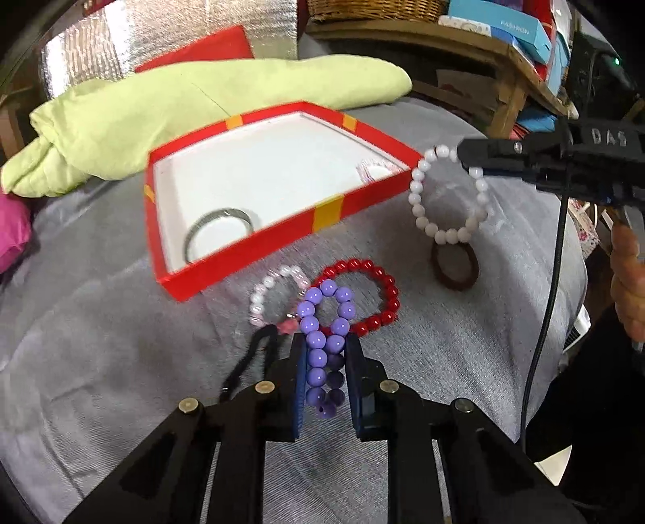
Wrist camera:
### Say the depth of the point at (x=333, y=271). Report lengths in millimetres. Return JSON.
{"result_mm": 169}

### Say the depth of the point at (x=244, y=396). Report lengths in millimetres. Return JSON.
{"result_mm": 74}

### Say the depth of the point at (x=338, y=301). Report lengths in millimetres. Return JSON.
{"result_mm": 129}

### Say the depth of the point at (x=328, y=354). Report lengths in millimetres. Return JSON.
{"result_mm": 116}

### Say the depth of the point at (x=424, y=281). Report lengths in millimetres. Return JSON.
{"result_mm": 170}

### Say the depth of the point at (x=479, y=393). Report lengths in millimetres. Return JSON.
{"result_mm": 126}

